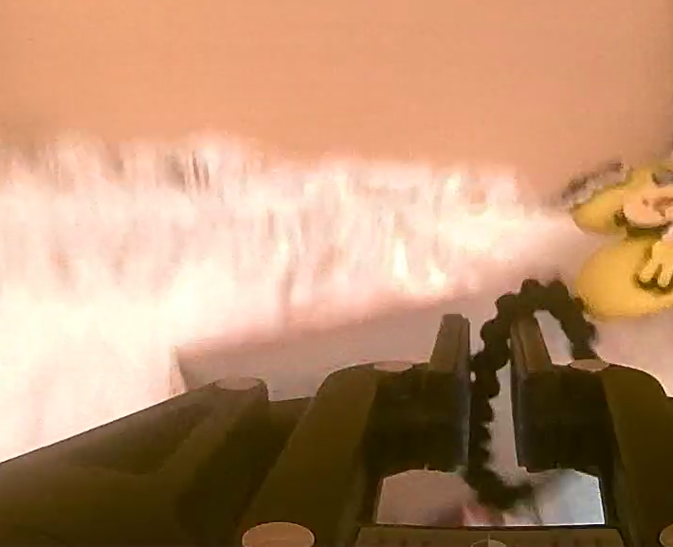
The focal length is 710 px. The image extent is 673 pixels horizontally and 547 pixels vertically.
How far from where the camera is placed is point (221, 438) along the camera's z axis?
83 millimetres

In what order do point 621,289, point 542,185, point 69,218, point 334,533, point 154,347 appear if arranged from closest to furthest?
point 334,533
point 621,289
point 69,218
point 154,347
point 542,185

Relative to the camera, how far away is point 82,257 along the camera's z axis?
28.5 cm

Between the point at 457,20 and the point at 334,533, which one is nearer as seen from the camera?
the point at 334,533

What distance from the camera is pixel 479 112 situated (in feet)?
1.19

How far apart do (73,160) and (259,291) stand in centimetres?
10.3

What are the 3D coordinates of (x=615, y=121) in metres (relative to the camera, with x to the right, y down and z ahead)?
(0.163, -0.088, 0.390)

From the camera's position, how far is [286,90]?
326 millimetres

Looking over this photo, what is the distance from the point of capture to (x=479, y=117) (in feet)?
1.19

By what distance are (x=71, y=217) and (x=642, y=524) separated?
0.817ft

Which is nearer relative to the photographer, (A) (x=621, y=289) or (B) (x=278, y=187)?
(A) (x=621, y=289)

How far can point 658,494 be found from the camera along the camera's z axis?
6.7 centimetres

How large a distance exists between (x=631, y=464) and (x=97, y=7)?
0.899 ft

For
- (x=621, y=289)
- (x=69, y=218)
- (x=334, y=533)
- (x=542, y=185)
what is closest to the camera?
(x=334, y=533)

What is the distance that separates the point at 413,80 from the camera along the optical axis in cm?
33.8

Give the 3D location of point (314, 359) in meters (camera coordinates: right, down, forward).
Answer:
(-0.010, 0.036, 0.302)

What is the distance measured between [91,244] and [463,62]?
19.6 cm

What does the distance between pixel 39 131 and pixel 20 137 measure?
0.01m

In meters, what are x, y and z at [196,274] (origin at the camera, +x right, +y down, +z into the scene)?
(-0.062, 0.002, 0.312)

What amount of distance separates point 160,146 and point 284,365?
0.12 m

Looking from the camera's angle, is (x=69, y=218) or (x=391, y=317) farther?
(x=391, y=317)

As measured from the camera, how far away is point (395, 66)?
331 millimetres

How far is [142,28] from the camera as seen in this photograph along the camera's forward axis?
28.6cm
